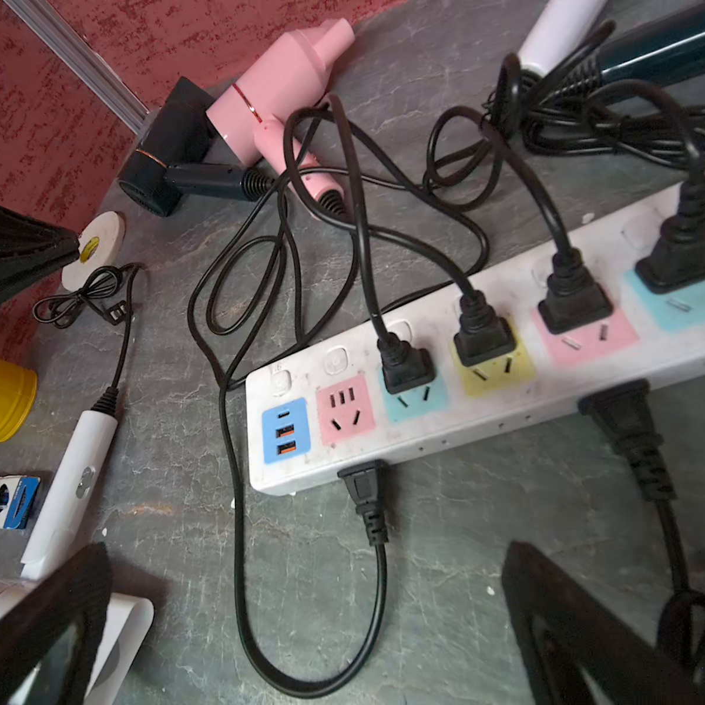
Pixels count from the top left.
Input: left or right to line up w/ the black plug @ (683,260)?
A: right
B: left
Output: A
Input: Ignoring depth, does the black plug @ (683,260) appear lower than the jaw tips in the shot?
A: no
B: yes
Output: A
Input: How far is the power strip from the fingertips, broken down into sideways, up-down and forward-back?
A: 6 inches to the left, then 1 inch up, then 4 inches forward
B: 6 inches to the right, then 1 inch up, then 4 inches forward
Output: B
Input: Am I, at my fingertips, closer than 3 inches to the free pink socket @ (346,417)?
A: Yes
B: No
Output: B
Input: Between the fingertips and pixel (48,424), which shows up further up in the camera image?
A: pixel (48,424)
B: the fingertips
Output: A
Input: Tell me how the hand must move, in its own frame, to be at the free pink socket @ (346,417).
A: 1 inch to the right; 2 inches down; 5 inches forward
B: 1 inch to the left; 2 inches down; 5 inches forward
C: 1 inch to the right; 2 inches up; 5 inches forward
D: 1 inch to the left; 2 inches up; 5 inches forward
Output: A
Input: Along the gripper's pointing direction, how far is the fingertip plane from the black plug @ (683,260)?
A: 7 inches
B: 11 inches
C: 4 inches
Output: C
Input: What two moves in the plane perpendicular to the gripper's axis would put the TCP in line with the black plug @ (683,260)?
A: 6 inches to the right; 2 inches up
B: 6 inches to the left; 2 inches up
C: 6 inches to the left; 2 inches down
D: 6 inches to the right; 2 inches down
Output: A
